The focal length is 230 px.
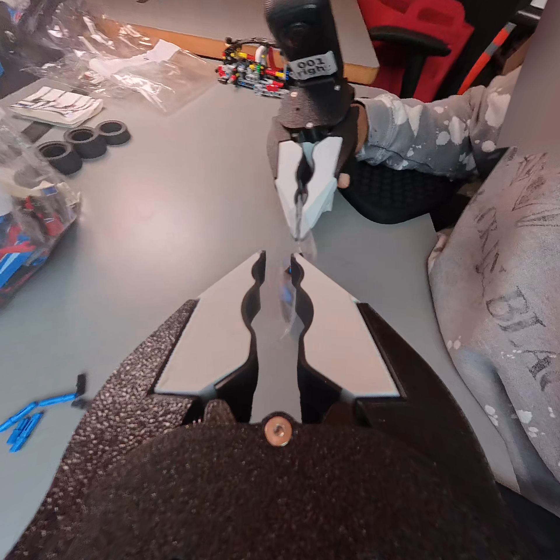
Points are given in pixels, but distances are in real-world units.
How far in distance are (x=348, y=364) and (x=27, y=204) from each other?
298mm

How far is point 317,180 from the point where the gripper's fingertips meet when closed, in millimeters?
112

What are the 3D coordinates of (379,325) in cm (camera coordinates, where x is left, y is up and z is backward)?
(-3.6, -1.6, -8.5)

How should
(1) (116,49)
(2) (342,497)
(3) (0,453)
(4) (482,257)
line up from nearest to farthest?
1. (2) (342,497)
2. (3) (0,453)
3. (4) (482,257)
4. (1) (116,49)

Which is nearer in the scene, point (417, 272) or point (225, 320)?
point (225, 320)

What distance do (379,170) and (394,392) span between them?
0.369 metres

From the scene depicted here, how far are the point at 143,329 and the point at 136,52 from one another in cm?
57.4

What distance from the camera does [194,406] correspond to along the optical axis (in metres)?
0.061

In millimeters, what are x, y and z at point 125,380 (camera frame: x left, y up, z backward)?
(43, -28, -66)

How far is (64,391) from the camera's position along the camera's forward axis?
0.190 metres

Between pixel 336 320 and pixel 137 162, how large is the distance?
15.17 inches

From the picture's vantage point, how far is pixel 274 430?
5.3 cm

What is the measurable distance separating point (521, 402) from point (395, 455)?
22.7cm

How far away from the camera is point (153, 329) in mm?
223

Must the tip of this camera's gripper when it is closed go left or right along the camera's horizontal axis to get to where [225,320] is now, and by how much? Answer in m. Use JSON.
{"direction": "left", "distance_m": 0.020}

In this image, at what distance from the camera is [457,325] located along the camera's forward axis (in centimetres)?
23.2

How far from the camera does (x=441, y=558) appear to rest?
37 mm

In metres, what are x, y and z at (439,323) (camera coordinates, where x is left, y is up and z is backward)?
(-0.171, -0.046, -0.251)

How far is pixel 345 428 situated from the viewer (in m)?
0.052

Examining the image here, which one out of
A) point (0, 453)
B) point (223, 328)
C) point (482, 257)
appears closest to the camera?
point (223, 328)

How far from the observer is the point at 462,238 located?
27.1 centimetres

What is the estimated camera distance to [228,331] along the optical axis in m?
0.082

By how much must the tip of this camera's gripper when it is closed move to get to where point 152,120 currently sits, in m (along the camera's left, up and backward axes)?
(0.213, 0.253, -0.241)

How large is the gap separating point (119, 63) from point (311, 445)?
62.7cm

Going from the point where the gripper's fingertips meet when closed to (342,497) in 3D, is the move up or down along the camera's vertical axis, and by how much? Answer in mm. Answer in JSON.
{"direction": "down", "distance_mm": 54}

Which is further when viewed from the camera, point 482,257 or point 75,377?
point 482,257
